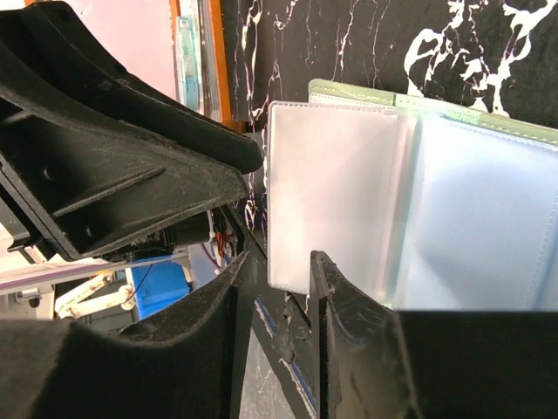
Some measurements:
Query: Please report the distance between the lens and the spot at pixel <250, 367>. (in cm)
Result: About 49.5 centimetres.
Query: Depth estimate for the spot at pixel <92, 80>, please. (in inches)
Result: About 7.1 inches.
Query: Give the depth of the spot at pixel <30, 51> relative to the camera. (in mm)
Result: About 172 millimetres.
